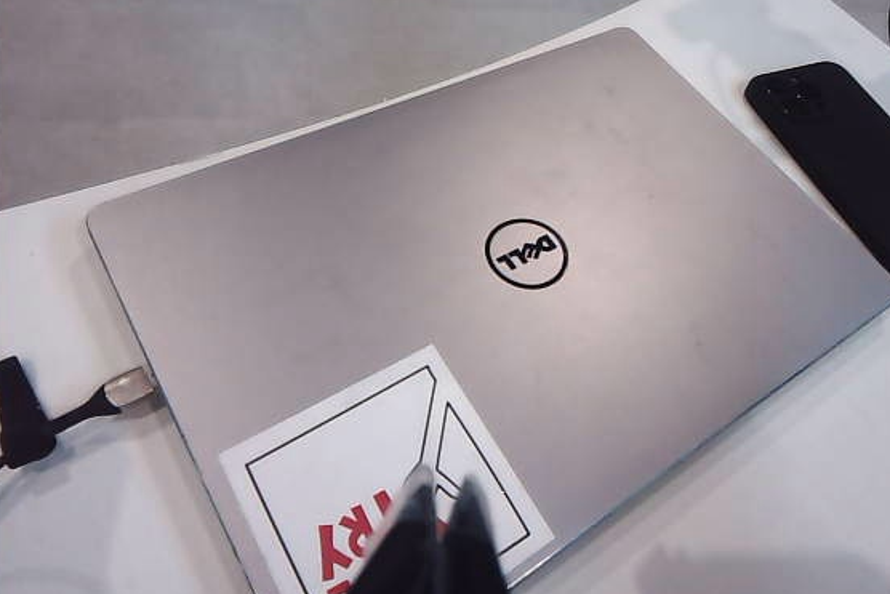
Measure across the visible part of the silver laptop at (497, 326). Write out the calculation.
Physical span ≈ 32.5 cm
Opposite edges: (182, 435), (822, 214)
Span in the image = √((822 - 182)² + (435 - 214)²) = 677 px
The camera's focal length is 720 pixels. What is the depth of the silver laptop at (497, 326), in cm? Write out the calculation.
Distance from the camera = focal length · physical span / span in the image = 720 · 32.5 / 677 = 34.6 cm
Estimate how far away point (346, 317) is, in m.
0.310
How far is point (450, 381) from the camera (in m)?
0.301
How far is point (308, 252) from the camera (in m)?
0.326
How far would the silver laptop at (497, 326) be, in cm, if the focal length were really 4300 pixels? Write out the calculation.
Distance from the camera = focal length · physical span / span in the image = 4300 · 32.5 / 677 = 206.4 cm
